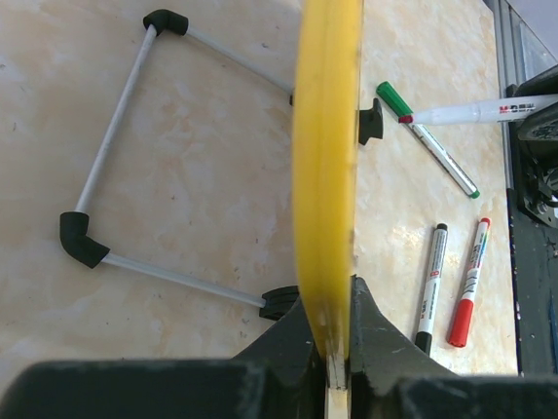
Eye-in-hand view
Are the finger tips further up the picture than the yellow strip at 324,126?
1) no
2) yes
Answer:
1)
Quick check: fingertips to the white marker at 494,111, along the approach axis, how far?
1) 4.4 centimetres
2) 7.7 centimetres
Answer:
2)
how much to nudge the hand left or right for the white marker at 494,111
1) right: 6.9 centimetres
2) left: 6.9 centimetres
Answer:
1)
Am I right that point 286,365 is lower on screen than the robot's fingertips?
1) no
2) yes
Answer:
2)
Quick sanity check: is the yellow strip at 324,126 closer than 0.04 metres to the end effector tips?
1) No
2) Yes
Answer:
1)
